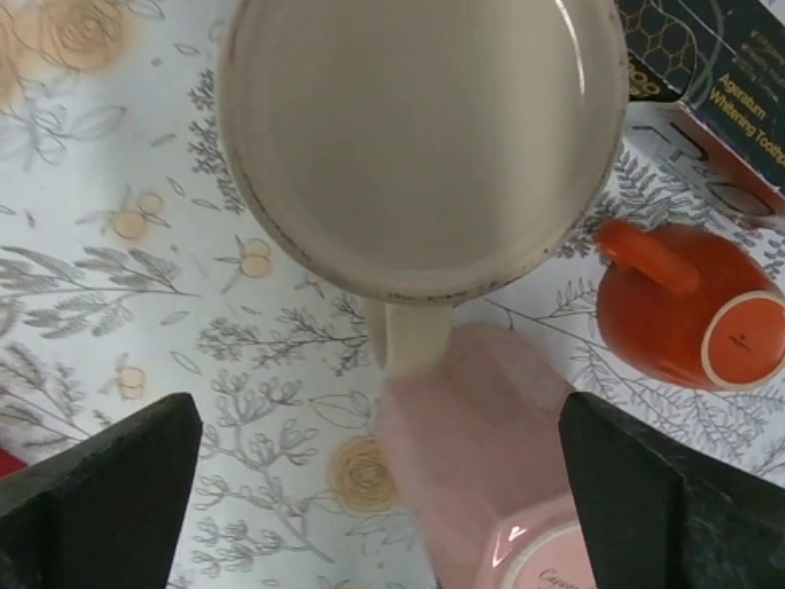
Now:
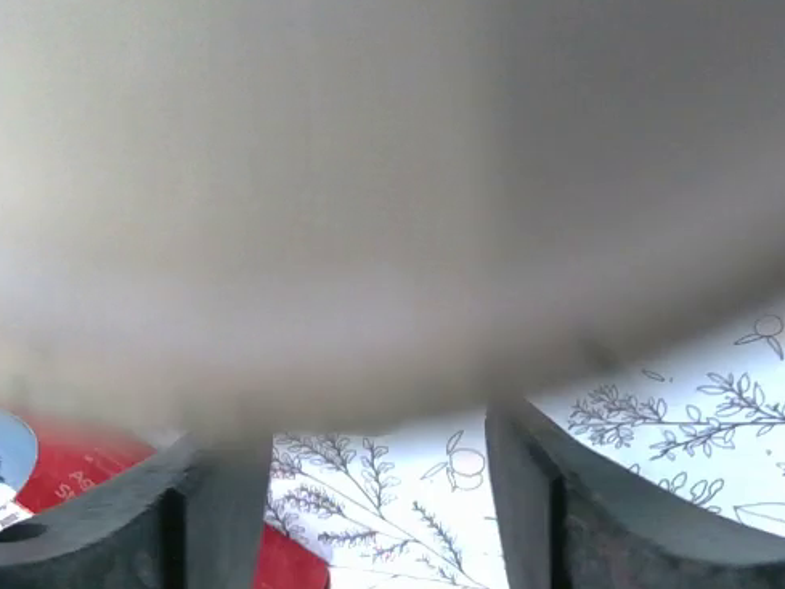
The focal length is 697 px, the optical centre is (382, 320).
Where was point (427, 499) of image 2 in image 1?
[105, 408]
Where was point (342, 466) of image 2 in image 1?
[40, 386]
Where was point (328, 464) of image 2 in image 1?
[29, 385]
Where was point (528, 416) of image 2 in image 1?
on the gripper
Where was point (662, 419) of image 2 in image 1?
[258, 341]
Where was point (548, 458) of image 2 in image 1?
on the gripper
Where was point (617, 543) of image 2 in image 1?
on the gripper
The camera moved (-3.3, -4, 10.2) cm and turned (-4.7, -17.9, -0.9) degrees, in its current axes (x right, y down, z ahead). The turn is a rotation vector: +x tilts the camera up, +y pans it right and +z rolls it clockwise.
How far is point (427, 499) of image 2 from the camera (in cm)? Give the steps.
In image 1: (105, 408)
Lens distortion: small
With the camera's turn undone = (105, 408) rotated by (4.7, 17.9, 0.9) degrees = (336, 344)
Shift in y = 344 − 499 = -155 px
Pixels from centre = 344 − 320 = 24 px
Depth = (focal length × move down − pixels from centre × move ahead) ÷ shift = (697 × (-4) − 24 × 10.2) ÷ (-155) = (-2788 − 244.8) ÷ (-155) = -3032.8 ÷ (-155) = 19.6 cm
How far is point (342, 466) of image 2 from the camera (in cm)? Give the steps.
In image 1: (40, 386)
Lens distortion: small
With the camera's turn undone = (40, 386) rotated by (4.7, 17.9, 0.9) degrees = (282, 322)
Shift in y = 322 − 466 = -144 px
Pixels from centre = 322 − 320 = 2 px
Depth = (focal length × move down − pixels from centre × move ahead) ÷ shift = (697 × (-4) − 2 × 10.2) ÷ (-144) = (-2788 − 20.4) ÷ (-144) = -2808.4 ÷ (-144) = 19.5 cm
